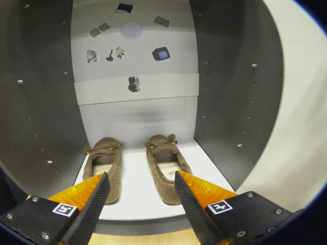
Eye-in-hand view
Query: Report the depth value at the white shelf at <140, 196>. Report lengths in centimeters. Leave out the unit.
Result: 24.7
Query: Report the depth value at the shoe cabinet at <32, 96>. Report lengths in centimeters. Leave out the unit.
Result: 14.2
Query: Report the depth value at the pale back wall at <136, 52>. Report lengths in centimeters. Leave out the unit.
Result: 31.5
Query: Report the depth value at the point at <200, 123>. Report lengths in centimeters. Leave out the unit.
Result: 40.3
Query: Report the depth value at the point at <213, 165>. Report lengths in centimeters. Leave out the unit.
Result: 33.2
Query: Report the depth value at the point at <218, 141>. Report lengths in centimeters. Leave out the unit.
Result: 31.5
